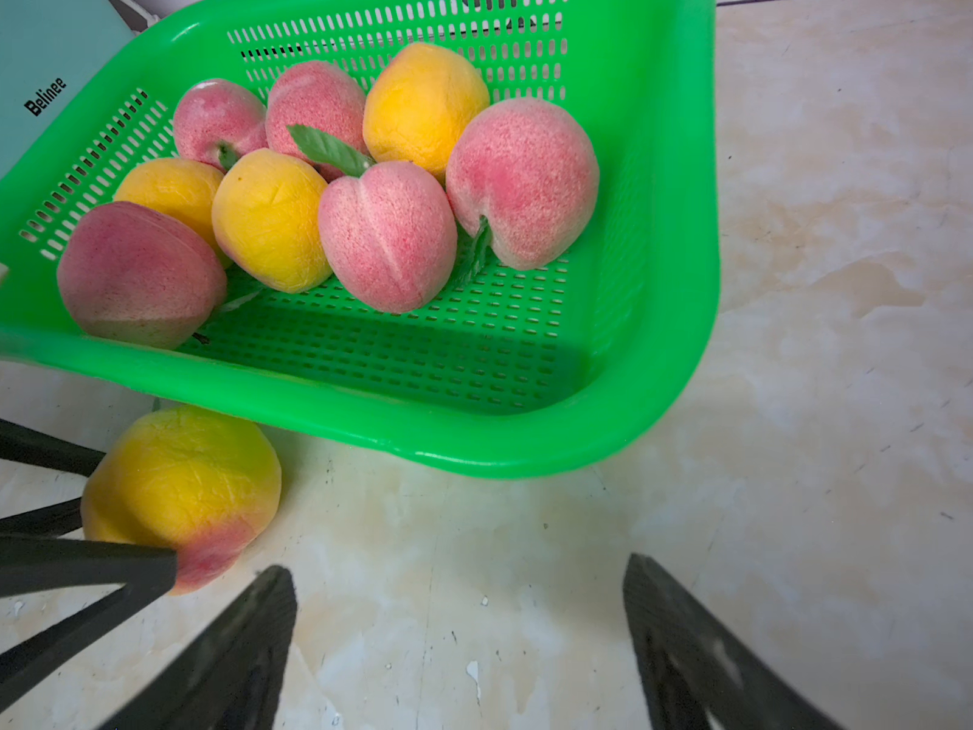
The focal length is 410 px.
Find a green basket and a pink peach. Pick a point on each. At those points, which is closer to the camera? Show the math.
Green basket: at (514, 381), depth ≈ 22.1 cm
Pink peach: at (522, 168), depth ≈ 19.4 cm
Compare the depths: 19.4 < 22.1
Closer to the camera: pink peach
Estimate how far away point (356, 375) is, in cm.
24.4
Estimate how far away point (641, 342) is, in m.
0.125
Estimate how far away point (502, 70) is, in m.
0.264
